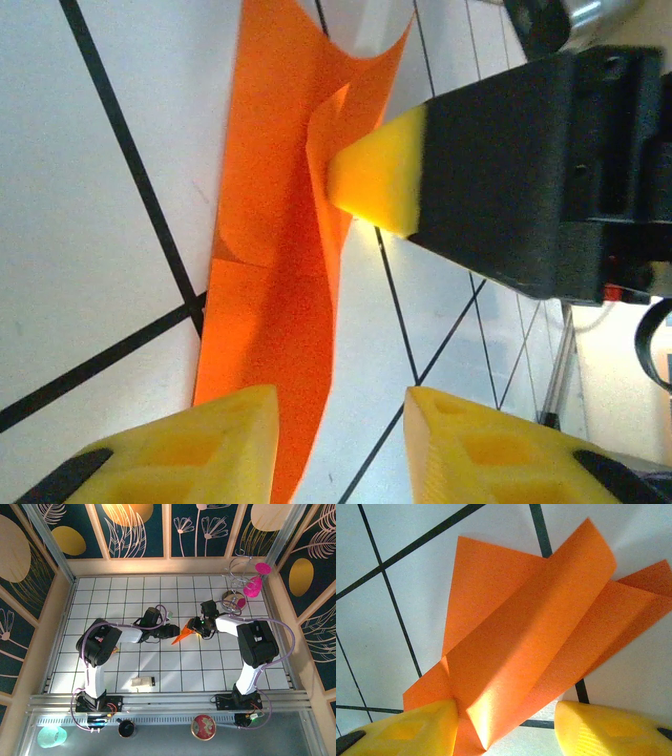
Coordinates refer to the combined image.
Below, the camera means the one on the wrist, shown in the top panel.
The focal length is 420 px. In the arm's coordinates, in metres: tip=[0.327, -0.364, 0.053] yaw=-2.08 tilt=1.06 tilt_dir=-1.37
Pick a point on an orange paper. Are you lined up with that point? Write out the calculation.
Orange paper: at (274, 241)
Going straight down, the gripper lands at: (221, 386)
Error right in the picture ≈ 0.019 m
Error up in the picture ≈ 0.045 m
Picture right, in the arm's axes = (cos(yaw), sin(yaw)) = (cos(-2.08), sin(-2.08)) = (-0.487, -0.873)
Picture up, in the arm's axes = (-sin(yaw), cos(yaw)) = (0.873, -0.487)
Move = error right · picture right + error up · picture up = 0.019 · (-0.487, -0.873) + 0.045 · (0.873, -0.487) = (0.030, -0.039) m
New position = tip + move = (0.327, -0.364) + (0.030, -0.039) = (0.357, -0.403) m
Distance to move = √(0.030² + (-0.039)²) = 0.049 m
Lined up (within 0.02 m)? 0.049 ≥ 0.02, so no
